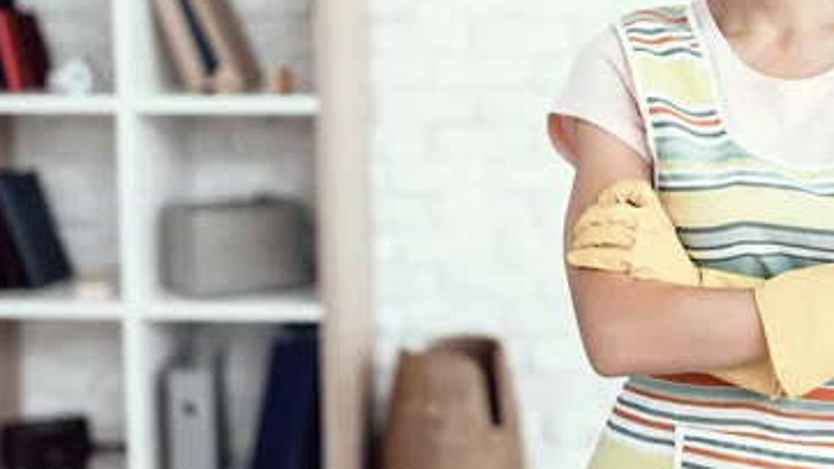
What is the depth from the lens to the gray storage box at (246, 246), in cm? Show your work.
Opposite edges: (158, 253), (314, 240)
Actual size across the view ≈ 29.9 cm
Apparent size = √((314 - 158)² + (253 - 240)²) = 157 px
Focal length ≈ 1600 px
Distance from the camera = focal length × actual size / apparent size = 1600 × 29.9 / 157 = 304.7 cm
